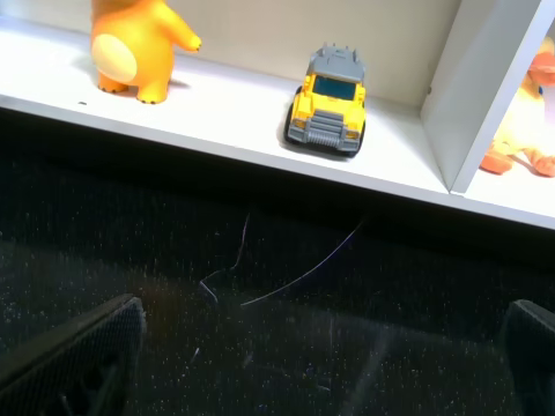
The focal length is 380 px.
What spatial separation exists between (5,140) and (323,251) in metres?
0.361

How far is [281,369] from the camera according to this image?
0.800ft

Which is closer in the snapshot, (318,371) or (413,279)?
(318,371)

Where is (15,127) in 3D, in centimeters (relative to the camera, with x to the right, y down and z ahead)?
(-29.7, -9.2, 44.3)

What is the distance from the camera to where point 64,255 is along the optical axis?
30.0cm

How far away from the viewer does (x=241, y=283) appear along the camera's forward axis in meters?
0.299

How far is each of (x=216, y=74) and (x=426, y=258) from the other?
296 millimetres

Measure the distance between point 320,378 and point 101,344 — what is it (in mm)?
189

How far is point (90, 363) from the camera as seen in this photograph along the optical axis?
0.081m

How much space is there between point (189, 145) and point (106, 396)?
22.5 centimetres

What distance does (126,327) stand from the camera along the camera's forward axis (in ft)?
0.312

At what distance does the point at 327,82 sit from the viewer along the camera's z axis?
276 millimetres

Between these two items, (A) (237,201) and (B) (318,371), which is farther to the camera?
(A) (237,201)

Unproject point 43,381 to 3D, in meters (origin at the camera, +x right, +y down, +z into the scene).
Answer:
(-0.041, 0.031, 0.068)

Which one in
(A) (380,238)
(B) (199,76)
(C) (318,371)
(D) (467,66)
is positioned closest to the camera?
(C) (318,371)

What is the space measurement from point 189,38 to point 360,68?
0.455 ft

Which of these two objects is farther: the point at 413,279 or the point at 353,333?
the point at 413,279

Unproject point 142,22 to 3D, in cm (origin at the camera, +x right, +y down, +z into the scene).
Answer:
(-10.3, -14.3, 29.4)

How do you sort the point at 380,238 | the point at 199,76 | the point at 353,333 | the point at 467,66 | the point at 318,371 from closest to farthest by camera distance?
1. the point at 318,371
2. the point at 353,333
3. the point at 467,66
4. the point at 380,238
5. the point at 199,76

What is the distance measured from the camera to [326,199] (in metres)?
0.417

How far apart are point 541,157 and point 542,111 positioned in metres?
0.045

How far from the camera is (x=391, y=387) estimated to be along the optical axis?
24.2 centimetres

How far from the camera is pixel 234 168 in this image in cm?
44.1
